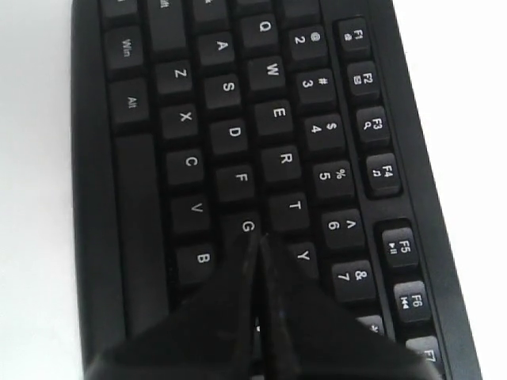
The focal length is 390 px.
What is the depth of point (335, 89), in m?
0.156
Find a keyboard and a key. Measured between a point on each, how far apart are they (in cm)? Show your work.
Keyboard: at (231, 118), depth: about 15.7 cm
Key: at (352, 277), depth: about 14.2 cm
Difference in the image plane: about 7.5 cm
Depth difference = 15.7 - 14.2 = 1.5 cm
Straight-line distance = sqrt(difference in the image plane^2 + depth difference^2) = sqrt(7.5^2 + 1.5^2) = 7.6 cm
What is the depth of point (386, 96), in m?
0.156
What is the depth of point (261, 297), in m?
0.101
